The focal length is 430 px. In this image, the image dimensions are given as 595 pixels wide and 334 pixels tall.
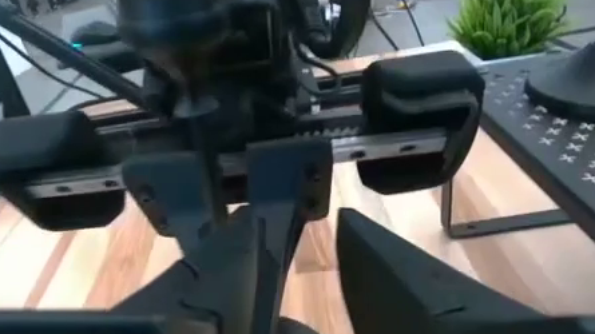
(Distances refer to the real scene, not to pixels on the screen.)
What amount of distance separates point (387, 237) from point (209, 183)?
77mm

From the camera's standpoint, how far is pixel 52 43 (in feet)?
1.667

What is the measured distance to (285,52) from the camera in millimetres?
155

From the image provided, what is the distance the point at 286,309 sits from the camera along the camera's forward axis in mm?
319

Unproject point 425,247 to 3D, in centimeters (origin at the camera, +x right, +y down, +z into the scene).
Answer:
(10.0, 6.3, 35.5)

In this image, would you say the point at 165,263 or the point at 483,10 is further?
the point at 483,10

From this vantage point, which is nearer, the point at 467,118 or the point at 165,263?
the point at 467,118

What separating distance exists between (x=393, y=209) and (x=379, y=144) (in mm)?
239

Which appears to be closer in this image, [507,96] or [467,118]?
[467,118]

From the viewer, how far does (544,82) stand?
0.818 feet

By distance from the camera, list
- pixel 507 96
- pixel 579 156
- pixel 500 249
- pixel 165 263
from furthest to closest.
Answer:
pixel 165 263 → pixel 500 249 → pixel 507 96 → pixel 579 156

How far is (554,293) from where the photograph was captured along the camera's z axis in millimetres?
307

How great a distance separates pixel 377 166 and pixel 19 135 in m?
0.142

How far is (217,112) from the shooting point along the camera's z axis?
5.81 inches

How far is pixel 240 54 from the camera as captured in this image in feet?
0.476

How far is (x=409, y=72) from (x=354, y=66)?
22.18 inches

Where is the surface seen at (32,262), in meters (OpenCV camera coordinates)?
(-0.252, 0.091, 0.393)

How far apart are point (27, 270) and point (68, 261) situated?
4.0 centimetres

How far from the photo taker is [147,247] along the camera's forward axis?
394mm

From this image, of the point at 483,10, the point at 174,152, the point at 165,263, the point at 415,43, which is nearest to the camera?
the point at 174,152

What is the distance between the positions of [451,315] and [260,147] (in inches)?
3.81

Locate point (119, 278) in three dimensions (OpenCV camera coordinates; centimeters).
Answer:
(-15.3, 9.6, 36.4)

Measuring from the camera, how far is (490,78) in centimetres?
28.4
